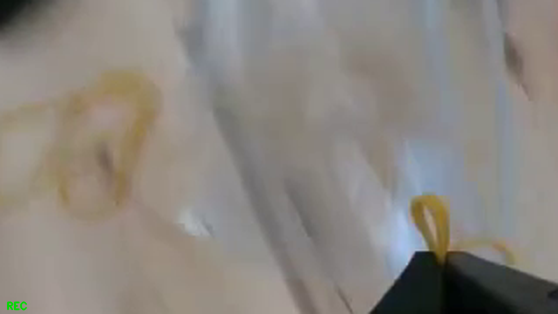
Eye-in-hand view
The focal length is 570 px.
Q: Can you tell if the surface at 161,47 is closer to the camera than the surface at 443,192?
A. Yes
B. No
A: B. No
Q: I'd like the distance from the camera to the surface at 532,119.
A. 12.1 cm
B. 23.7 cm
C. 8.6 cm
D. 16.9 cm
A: B. 23.7 cm
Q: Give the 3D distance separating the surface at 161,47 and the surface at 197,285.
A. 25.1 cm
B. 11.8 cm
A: B. 11.8 cm
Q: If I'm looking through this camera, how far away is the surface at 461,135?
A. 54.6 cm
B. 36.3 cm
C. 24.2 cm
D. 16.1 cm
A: C. 24.2 cm
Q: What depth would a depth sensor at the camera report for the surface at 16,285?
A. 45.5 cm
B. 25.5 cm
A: B. 25.5 cm
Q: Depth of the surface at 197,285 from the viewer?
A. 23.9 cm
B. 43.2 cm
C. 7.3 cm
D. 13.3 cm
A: A. 23.9 cm
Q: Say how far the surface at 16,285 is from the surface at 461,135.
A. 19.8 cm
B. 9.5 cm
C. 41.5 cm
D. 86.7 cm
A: A. 19.8 cm
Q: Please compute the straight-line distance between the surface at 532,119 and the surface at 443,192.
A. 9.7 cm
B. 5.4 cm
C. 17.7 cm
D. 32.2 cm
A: B. 5.4 cm
